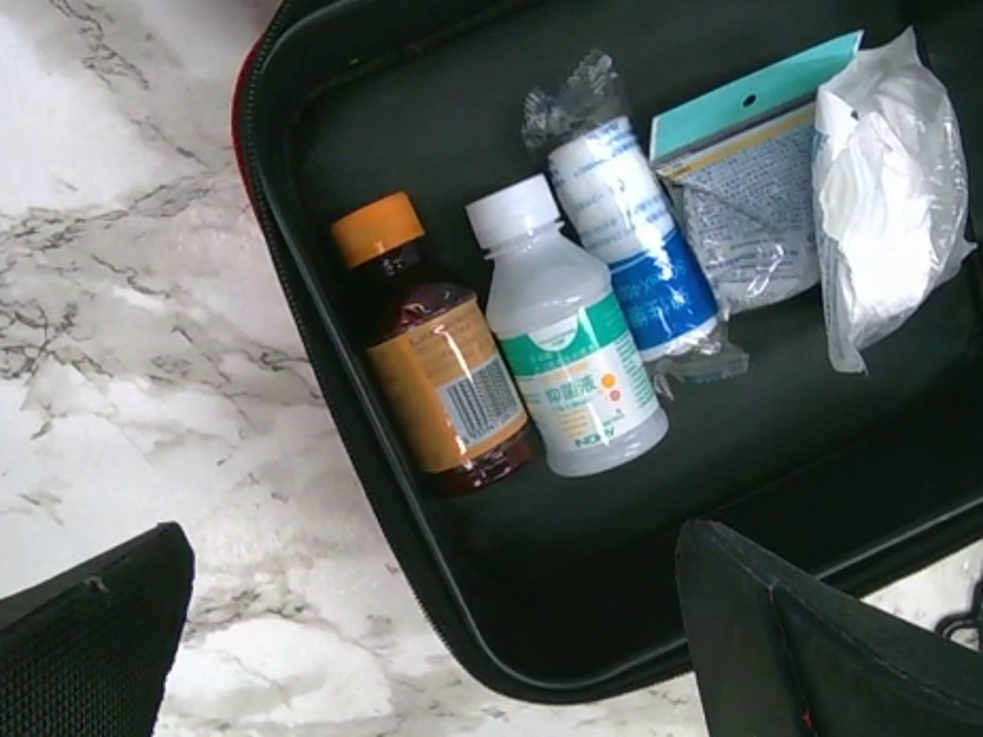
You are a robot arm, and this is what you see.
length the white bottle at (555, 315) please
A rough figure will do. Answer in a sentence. My estimate is 10 cm.
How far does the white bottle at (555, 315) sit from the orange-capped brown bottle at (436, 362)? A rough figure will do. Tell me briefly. roughly 4 cm
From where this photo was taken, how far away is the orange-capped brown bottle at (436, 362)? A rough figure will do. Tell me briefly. About 27 cm.
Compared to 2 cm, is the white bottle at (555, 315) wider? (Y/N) Y
